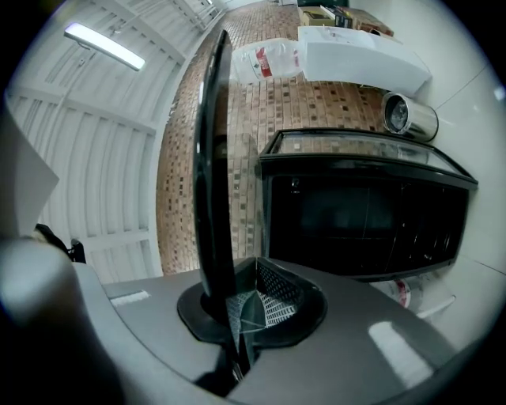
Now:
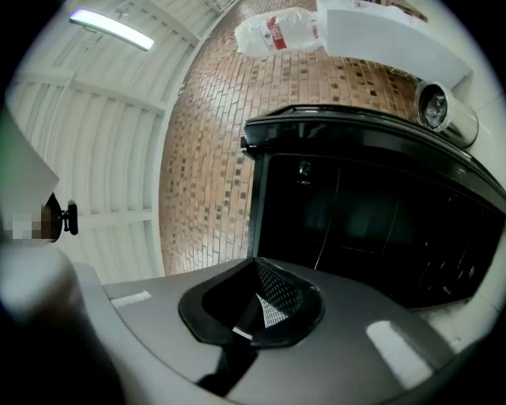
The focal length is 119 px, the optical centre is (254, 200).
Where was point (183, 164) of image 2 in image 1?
[180, 182]
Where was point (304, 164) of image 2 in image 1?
[295, 180]
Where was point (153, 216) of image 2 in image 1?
[151, 235]
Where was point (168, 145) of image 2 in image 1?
[163, 165]
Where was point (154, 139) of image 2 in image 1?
[146, 158]
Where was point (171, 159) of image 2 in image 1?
[167, 178]
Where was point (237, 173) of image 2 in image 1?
[236, 187]
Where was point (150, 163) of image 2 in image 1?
[144, 182]
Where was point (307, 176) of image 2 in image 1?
[297, 187]
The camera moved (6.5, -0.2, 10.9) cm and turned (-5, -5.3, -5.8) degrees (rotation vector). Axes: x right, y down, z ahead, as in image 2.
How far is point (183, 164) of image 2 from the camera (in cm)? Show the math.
Match in image 1: (180, 182)
Lens distortion: too large to triangulate
Estimated depth ~ 97.0 cm
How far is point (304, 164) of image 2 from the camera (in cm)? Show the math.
Match in image 1: (295, 180)
Lens distortion: small
Corrected for the turn = (295, 180) rotated by (5, 5.3, 5.8) degrees = (311, 173)
Parallax in y = 173 - 164 = 9 px, too small to triangulate
Estimated depth ~ 23.9 cm
